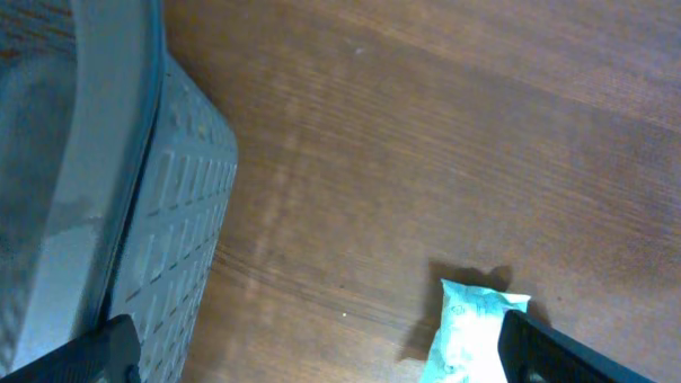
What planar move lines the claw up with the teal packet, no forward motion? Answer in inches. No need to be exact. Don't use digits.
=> right five inches / down nine inches
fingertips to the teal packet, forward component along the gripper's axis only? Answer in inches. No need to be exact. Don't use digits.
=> six inches
